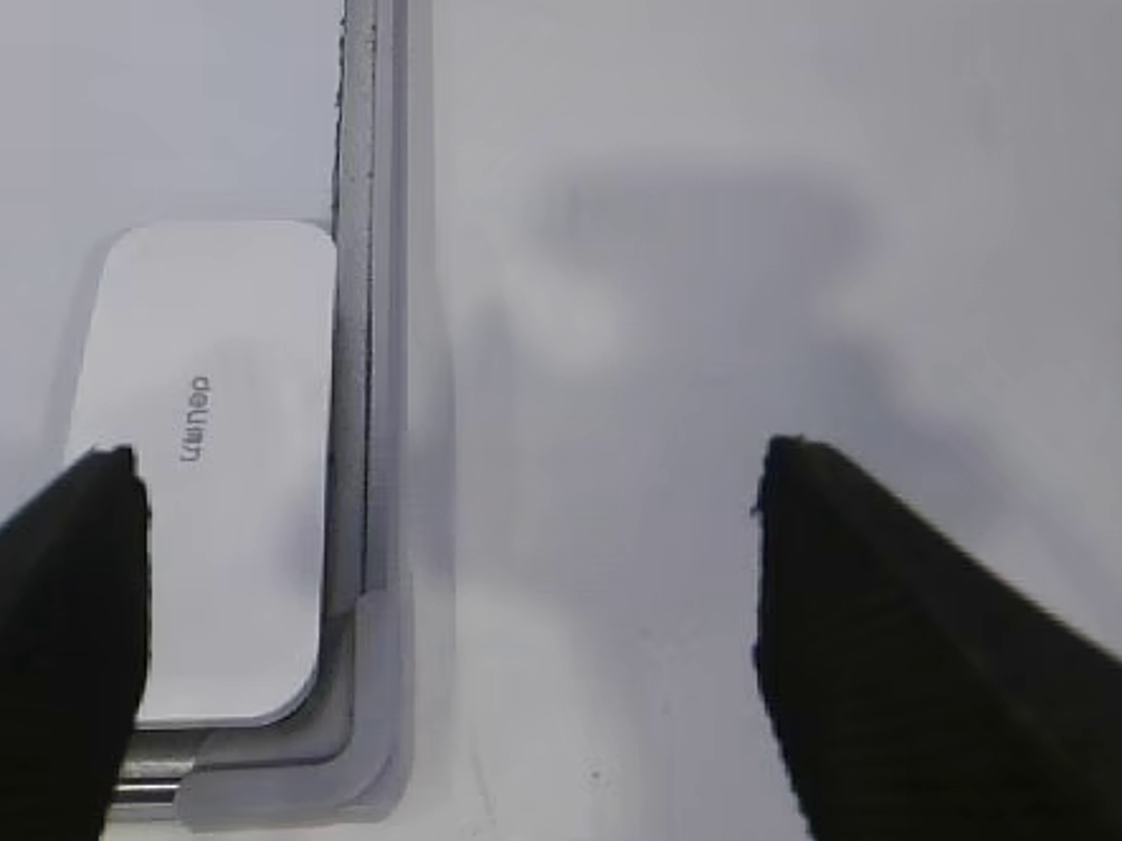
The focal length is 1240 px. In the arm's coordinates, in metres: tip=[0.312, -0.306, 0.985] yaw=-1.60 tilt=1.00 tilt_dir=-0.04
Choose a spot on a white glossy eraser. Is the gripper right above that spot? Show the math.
White glossy eraser: pixel (206, 373)
Spot straight below the gripper: (417, 835)
Gap right in the image: about -0.053 m
Gap up in the image: about 0.099 m
Image right, in the arm's axes = (cos(yaw), sin(yaw)) = (cos(-1.60), sin(-1.60)) = (-0.029, -1.000)
Image up, in the arm's axes = (-sin(yaw), cos(yaw)) = (1.000, -0.029)
Move = gap right * image right + gap up * image up = -0.053 * (-0.029, -1.000) + 0.099 * (1.000, -0.029) = (0.101, 0.050) m
Target = tip + move = (0.312, -0.306) + (0.101, 0.050) = (0.413, -0.256) m
Distance to move = sqrt(0.101^2 + 0.050^2) = 0.113 m
Lined up (within 0.02 m)? 0.113 >= 0.02, so no
